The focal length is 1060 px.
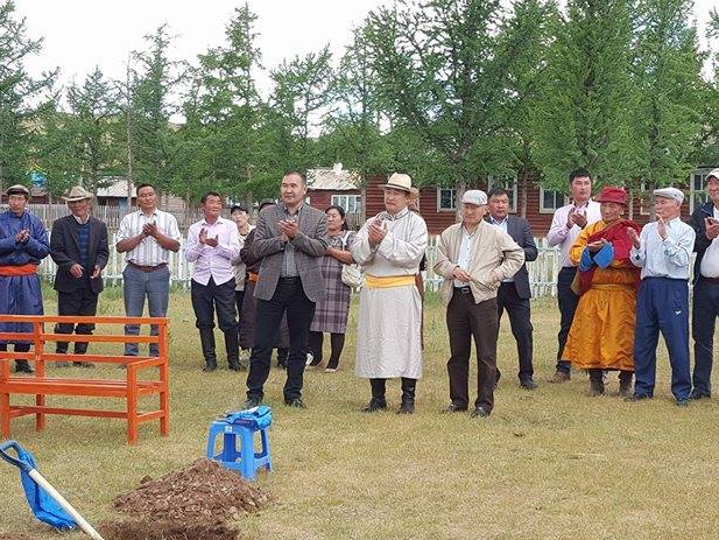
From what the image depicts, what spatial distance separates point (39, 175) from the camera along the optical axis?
40474 mm

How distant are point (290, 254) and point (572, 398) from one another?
3.03m

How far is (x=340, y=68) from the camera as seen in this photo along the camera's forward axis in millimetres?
42504

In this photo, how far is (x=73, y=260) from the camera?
12.0m

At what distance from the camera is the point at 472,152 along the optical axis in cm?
2064

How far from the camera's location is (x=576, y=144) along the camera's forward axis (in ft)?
76.5

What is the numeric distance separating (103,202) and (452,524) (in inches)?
2679

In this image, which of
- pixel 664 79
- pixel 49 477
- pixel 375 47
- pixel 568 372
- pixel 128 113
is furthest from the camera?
pixel 128 113

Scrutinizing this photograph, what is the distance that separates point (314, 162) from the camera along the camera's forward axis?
39.0 meters

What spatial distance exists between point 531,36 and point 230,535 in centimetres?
1557

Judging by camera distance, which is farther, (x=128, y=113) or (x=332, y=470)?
(x=128, y=113)

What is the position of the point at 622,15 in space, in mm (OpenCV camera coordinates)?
(5584, -5390, 22389)

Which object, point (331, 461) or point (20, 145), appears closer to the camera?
point (331, 461)

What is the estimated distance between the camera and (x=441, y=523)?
5.70 metres

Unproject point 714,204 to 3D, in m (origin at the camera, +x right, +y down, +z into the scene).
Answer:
(3.27, -0.60, 9.64)

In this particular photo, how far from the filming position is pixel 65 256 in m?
12.0

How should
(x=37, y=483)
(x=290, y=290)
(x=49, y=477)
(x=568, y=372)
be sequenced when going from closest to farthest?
(x=37, y=483), (x=49, y=477), (x=290, y=290), (x=568, y=372)

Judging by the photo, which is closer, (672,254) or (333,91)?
(672,254)

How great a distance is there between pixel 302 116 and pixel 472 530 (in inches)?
1402

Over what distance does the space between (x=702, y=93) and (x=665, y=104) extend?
15.2ft

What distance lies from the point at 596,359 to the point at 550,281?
10.9 metres

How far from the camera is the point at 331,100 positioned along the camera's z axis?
42346 millimetres

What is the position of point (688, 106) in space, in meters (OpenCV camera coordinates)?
(10.78, -5.36, 34.47)
